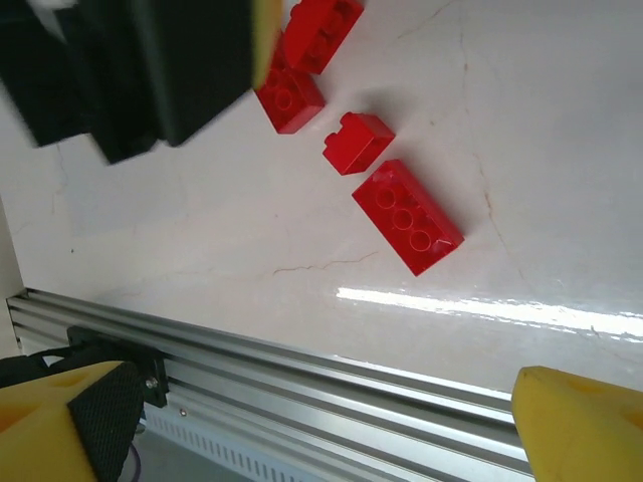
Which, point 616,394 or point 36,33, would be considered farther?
point 36,33

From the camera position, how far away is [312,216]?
11.41 inches

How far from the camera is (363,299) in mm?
283

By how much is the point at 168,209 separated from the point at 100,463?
32.4 cm

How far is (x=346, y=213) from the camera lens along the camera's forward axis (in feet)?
0.901

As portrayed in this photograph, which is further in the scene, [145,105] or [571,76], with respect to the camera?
[571,76]

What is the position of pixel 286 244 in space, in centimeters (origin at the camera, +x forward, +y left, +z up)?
(30.9, 2.6, -0.3)

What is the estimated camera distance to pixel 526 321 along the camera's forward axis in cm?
22.7

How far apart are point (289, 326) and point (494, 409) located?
0.529ft

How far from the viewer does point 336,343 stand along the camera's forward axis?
1.004 ft

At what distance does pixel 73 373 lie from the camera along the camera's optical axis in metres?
0.085

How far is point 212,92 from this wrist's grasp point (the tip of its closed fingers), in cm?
9.5

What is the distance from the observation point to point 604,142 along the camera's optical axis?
189mm

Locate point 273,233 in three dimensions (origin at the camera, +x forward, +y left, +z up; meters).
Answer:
(0.314, 0.036, 0.006)

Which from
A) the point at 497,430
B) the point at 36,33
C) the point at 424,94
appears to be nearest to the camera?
the point at 36,33

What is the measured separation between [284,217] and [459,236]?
0.133 metres

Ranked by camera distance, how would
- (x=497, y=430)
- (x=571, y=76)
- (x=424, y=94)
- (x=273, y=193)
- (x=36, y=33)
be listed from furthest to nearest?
(x=273, y=193) → (x=497, y=430) → (x=424, y=94) → (x=571, y=76) → (x=36, y=33)

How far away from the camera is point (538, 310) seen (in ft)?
0.730

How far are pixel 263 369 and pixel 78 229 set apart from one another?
300 millimetres

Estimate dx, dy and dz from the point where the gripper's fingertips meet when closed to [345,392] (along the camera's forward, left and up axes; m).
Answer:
(0.222, -0.019, -0.087)

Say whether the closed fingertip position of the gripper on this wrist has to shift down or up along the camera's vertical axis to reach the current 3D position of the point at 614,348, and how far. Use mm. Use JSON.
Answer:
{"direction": "down", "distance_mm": 23}

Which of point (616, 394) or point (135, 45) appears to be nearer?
point (616, 394)

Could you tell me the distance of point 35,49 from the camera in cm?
10.9

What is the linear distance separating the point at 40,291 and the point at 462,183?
64.8cm

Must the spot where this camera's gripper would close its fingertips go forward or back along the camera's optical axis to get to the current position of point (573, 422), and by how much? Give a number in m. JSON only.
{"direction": "back", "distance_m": 0.022}

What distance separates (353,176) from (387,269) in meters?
0.067

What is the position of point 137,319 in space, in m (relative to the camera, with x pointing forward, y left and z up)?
(0.458, 0.213, -0.092)
